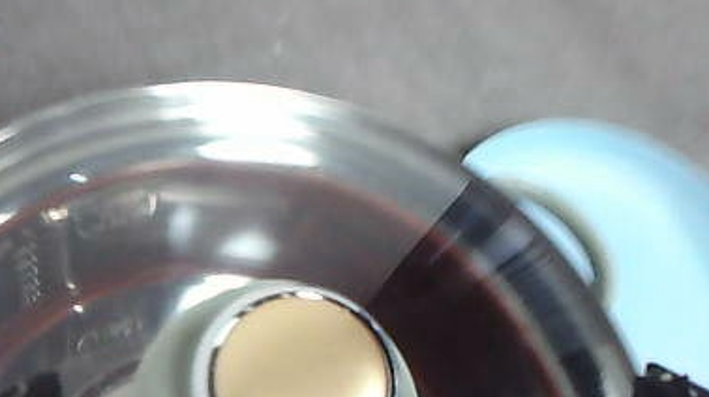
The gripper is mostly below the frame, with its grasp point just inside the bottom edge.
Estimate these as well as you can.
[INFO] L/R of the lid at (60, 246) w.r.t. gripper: left
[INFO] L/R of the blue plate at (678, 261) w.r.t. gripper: right
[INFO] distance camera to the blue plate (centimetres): 49
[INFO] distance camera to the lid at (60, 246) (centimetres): 27
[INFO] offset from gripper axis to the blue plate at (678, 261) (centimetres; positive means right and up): [19, -12]
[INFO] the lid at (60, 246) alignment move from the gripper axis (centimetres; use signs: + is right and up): [-9, -3]
